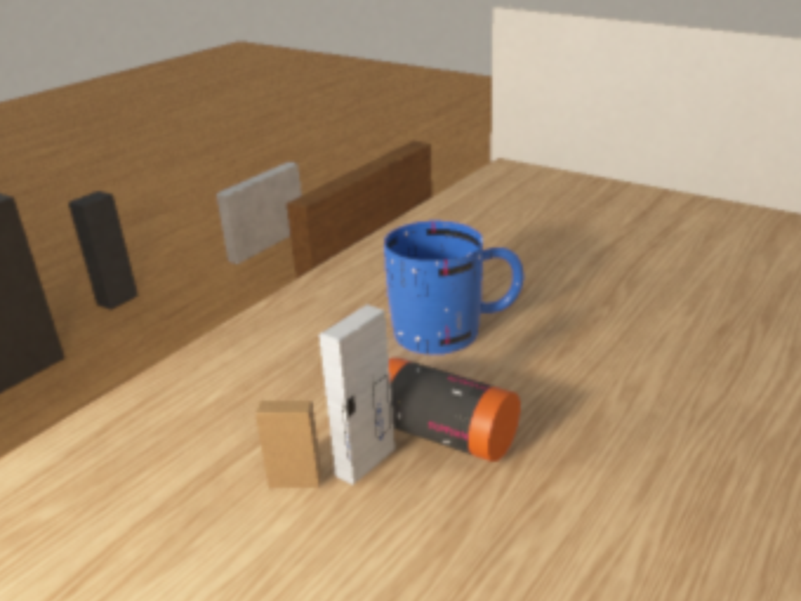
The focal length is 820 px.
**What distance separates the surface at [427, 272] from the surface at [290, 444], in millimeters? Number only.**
198

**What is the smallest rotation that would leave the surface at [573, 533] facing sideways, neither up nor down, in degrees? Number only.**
90

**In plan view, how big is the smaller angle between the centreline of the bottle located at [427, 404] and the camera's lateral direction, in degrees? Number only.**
33

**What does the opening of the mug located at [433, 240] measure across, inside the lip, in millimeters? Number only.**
83

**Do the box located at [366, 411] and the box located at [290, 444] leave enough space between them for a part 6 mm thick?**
Yep

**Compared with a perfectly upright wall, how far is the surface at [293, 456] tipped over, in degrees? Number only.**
0

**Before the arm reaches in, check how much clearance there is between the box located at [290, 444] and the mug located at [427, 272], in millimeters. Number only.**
171

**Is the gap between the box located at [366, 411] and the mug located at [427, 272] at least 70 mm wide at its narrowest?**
Yep

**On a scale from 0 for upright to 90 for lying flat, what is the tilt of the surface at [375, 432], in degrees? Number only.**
0

